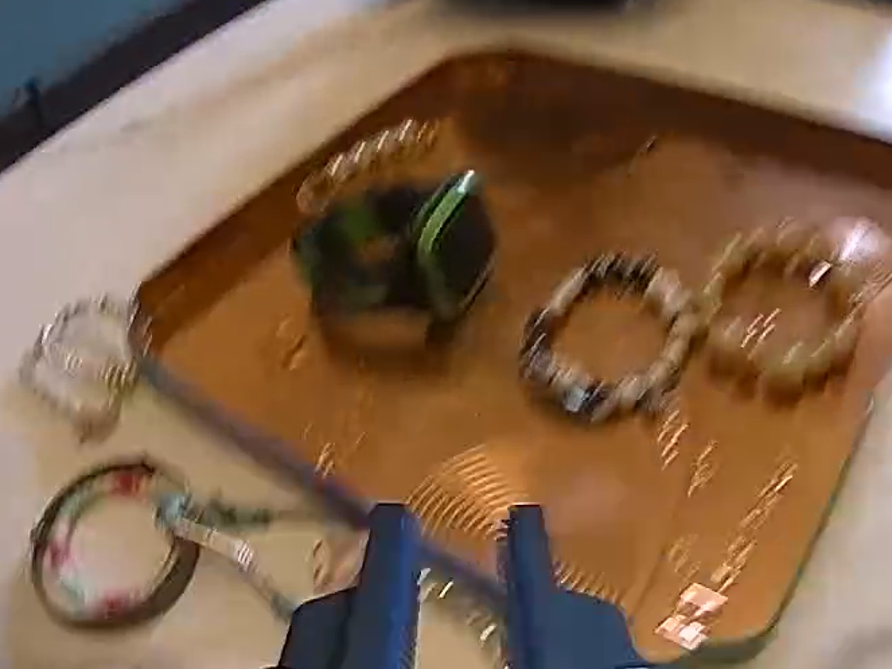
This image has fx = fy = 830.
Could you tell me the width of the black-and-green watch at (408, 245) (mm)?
~70 mm.
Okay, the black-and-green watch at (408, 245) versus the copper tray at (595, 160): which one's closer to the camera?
The black-and-green watch.
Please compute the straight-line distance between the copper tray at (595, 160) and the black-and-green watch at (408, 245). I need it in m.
~0.122 m.
